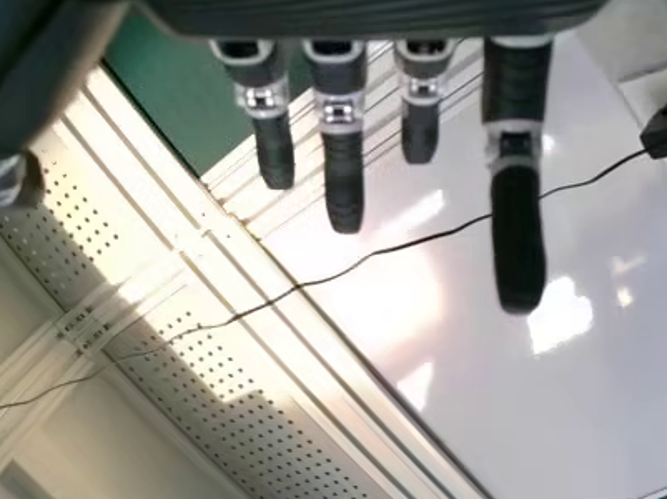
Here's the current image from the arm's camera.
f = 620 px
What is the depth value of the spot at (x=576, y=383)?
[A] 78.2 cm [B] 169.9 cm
[A] 78.2 cm
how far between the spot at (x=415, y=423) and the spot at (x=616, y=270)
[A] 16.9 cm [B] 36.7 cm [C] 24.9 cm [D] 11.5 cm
[B] 36.7 cm
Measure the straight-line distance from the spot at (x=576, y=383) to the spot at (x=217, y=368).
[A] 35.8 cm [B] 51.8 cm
[B] 51.8 cm
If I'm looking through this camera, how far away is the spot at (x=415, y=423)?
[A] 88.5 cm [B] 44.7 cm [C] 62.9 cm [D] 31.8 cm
[A] 88.5 cm
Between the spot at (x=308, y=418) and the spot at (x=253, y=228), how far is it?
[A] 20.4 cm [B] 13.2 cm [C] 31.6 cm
[C] 31.6 cm
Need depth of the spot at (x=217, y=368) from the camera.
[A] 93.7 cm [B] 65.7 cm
[A] 93.7 cm
